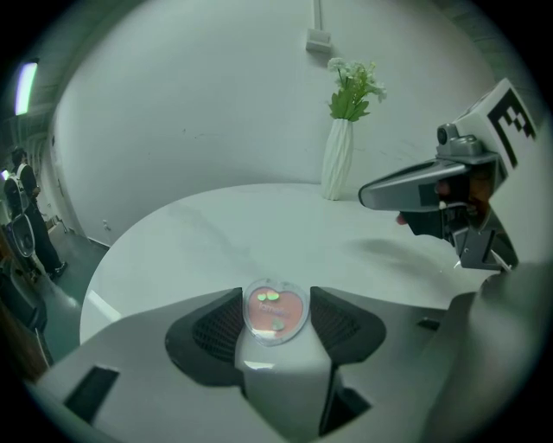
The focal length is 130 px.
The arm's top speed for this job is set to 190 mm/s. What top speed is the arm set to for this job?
The arm's top speed is set to 190 mm/s.
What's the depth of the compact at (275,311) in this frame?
The compact at (275,311) sits about 9.3 centimeters away.
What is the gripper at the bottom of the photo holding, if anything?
It is holding a small pink item with a clear rim and green marks on it.
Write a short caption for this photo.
A robot gripper works at a round white table with flowers by the wall.
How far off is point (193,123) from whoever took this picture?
That's 40.9 centimeters.
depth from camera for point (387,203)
Close to 10.2 centimeters.
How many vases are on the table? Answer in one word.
One
